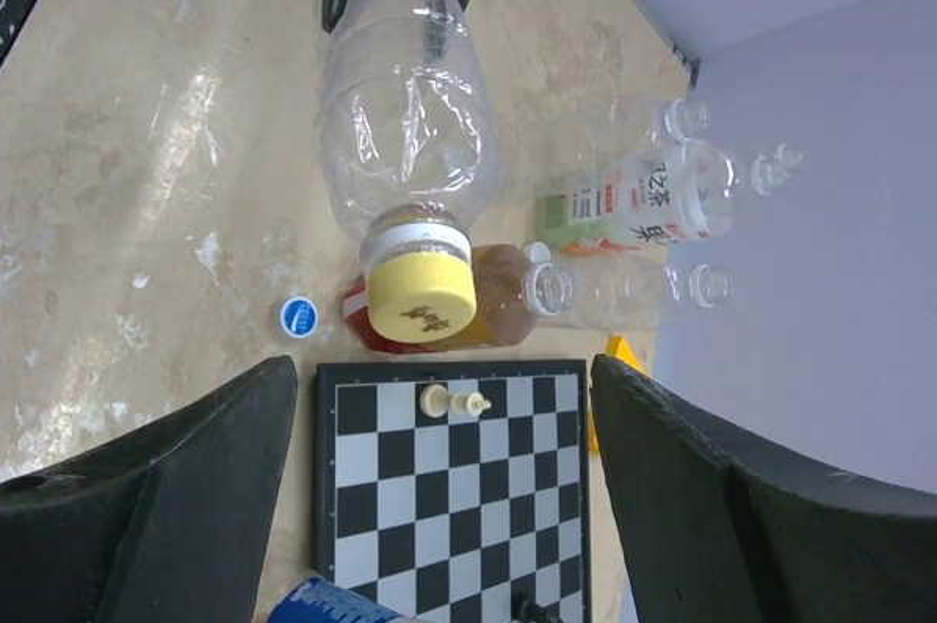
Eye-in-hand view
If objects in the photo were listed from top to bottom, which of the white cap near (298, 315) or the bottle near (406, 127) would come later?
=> The white cap
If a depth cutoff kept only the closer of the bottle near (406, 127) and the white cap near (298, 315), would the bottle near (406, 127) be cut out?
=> No
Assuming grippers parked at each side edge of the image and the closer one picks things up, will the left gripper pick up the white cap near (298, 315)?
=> Yes
